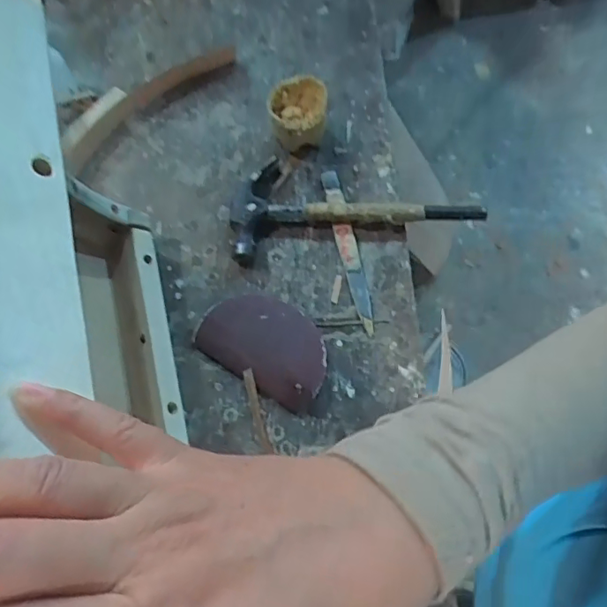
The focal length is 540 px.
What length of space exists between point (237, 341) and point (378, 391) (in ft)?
0.438

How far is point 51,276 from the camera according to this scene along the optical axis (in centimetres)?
20.7

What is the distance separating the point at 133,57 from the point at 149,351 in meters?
0.351

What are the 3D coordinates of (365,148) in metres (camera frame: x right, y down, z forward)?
(0.065, -0.162, 0.568)

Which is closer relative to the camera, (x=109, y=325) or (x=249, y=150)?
(x=109, y=325)

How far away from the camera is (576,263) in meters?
1.492

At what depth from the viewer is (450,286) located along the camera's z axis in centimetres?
146.2

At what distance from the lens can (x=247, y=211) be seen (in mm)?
521

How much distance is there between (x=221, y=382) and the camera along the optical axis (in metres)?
0.490

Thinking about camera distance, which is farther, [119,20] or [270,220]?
[119,20]

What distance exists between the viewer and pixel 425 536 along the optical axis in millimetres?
166

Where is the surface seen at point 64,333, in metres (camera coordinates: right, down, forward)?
(-0.089, 0.011, 0.203)

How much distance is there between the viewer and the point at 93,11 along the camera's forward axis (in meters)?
0.621

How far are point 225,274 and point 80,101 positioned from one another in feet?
0.812

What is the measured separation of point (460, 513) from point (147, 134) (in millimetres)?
515

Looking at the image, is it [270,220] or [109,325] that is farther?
[270,220]

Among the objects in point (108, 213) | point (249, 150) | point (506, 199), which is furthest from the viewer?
point (506, 199)

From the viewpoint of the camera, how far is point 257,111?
58.5cm

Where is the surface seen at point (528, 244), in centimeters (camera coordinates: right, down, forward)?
(61.4, -16.0, 148.3)

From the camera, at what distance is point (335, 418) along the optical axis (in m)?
0.477

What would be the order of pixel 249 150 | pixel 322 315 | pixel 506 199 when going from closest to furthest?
1. pixel 322 315
2. pixel 249 150
3. pixel 506 199

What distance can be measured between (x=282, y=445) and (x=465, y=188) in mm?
1312

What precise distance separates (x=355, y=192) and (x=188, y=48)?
0.256 meters
